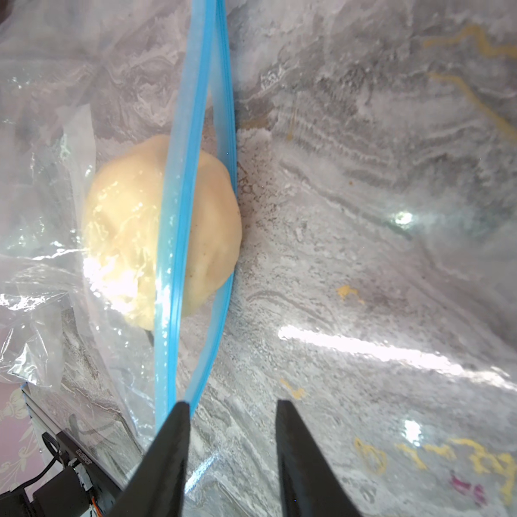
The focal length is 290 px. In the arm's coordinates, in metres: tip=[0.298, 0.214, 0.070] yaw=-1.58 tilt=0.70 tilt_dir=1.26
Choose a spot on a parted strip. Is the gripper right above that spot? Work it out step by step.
Parted strip: pixel (174, 277)
Spot straight below the gripper: (311, 338)
Gap right in the picture ≈ -0.033 m
Gap up in the picture ≈ 0.037 m
Picture right, in the arm's axes = (cos(yaw), sin(yaw)) = (cos(-1.58), sin(-1.58)) = (-0.009, -1.000)
Picture up, in the arm's axes = (-sin(yaw), cos(yaw)) = (1.000, -0.009)
Move = gap right · picture right + gap up · picture up = -0.033 · (-0.009, -1.000) + 0.037 · (1.000, -0.009) = (0.037, 0.033) m
Goal = tip + move = (0.298, 0.214) + (0.037, 0.033) = (0.335, 0.247) m
Length of the move = √(0.037² + 0.033²) = 0.050 m
Lined up (within 0.02 m)? 0.050 ≥ 0.02, so no
